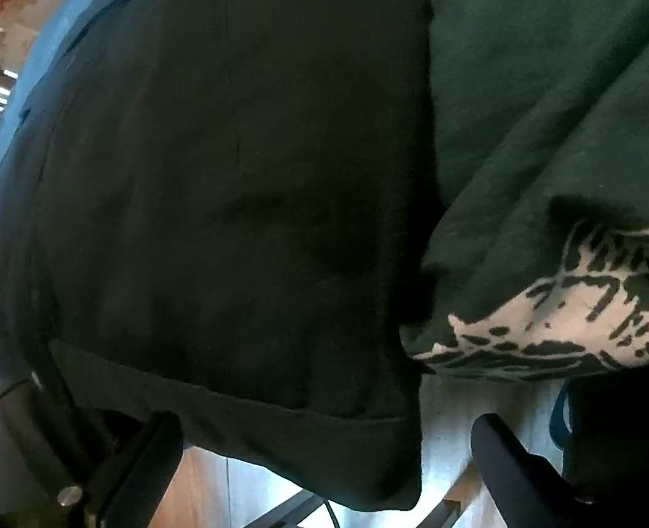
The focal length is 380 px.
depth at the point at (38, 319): 0.166 metres
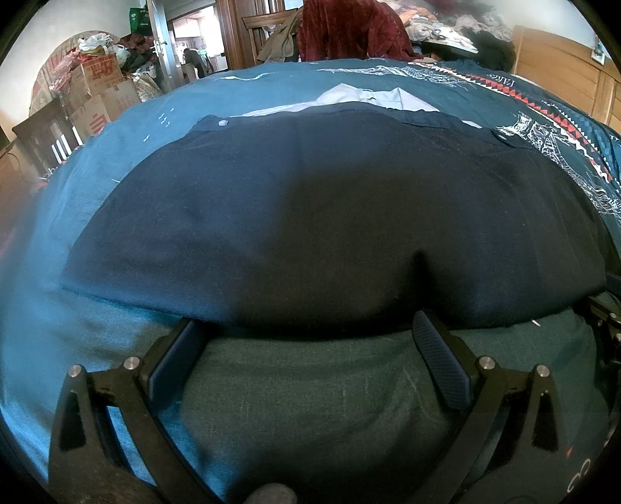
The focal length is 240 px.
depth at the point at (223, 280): 0.095 metres
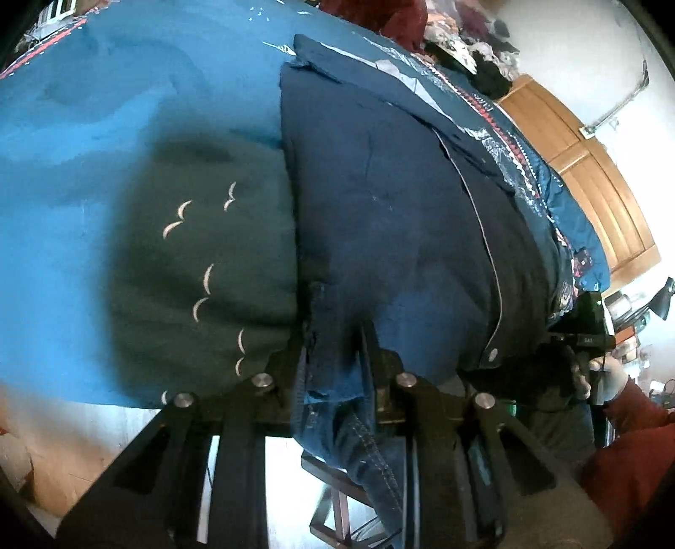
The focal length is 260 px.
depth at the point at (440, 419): 0.059 metres
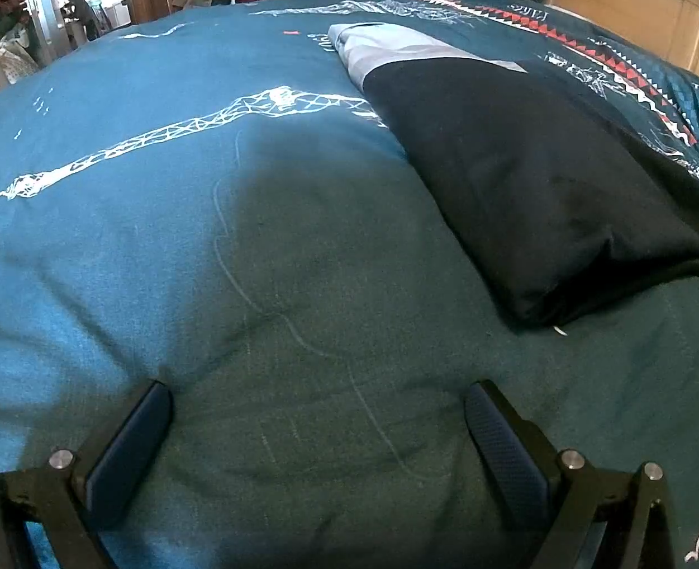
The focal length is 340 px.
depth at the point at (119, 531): 0.067 metres
